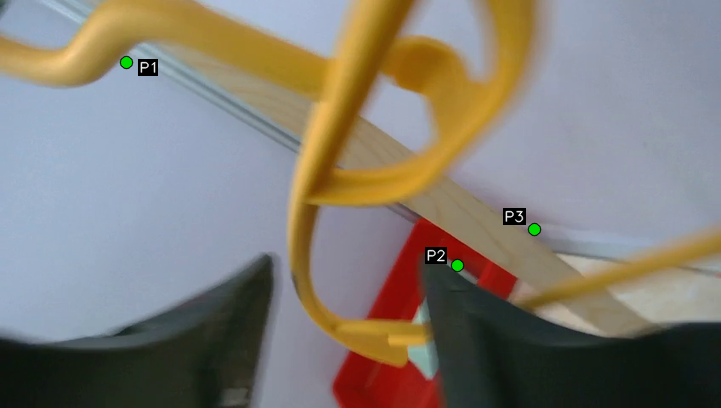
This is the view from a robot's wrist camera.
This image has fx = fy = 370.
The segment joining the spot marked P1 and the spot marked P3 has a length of 80 centimetres.
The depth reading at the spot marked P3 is 64 centimetres.
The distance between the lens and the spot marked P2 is 75 centimetres.
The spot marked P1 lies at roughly 67 centimetres from the camera.
